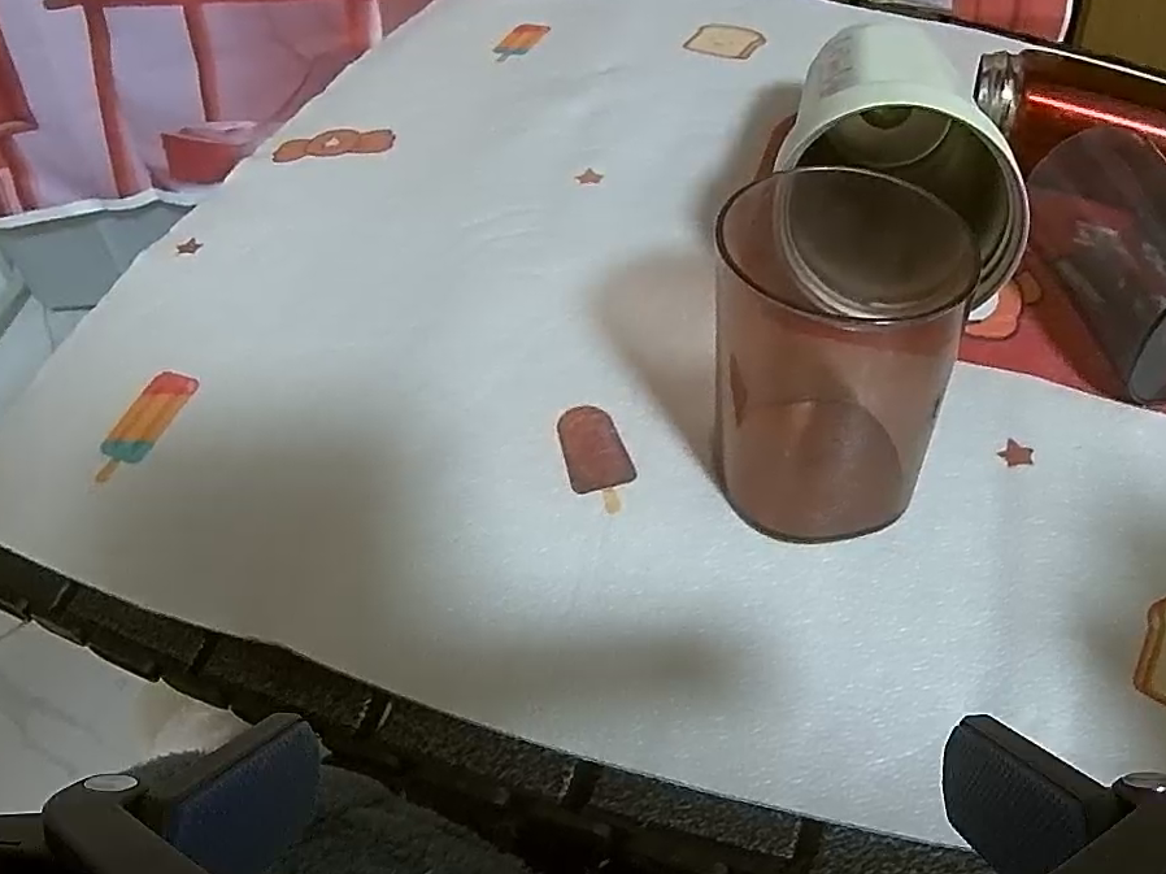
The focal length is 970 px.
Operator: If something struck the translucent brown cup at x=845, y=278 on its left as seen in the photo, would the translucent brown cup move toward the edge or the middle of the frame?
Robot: the edge
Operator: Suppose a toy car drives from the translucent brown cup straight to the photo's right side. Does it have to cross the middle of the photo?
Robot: no
